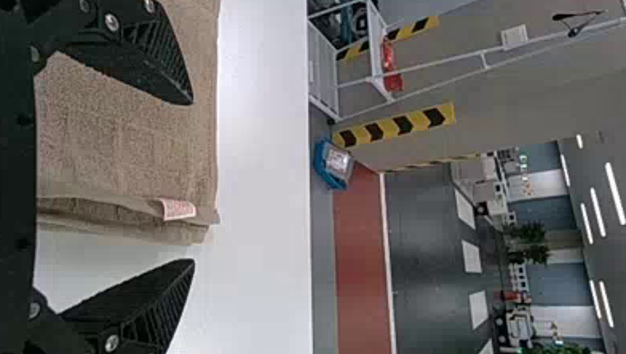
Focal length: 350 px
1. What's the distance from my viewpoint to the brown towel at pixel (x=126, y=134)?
0.27 m
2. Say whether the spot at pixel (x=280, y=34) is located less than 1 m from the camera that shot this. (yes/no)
Yes
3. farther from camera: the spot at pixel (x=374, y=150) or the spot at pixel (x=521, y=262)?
The spot at pixel (x=521, y=262)
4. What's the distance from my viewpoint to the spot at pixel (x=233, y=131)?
0.38 m
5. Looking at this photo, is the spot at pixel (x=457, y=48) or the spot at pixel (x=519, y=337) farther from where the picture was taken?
The spot at pixel (x=519, y=337)
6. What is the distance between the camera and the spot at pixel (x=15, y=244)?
0.11 m
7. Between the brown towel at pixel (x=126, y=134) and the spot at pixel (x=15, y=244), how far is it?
0.18 m
